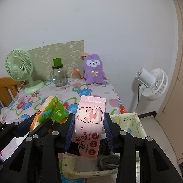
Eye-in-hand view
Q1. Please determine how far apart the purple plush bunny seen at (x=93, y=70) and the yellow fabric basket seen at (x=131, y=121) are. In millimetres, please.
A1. About 407 mm.

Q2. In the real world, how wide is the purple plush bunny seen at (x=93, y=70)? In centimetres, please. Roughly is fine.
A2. About 13 cm across.

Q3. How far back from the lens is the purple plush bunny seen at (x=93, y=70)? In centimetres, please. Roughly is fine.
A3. I'd estimate 56 cm.

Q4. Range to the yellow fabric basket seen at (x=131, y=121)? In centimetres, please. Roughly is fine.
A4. Looks like 24 cm.

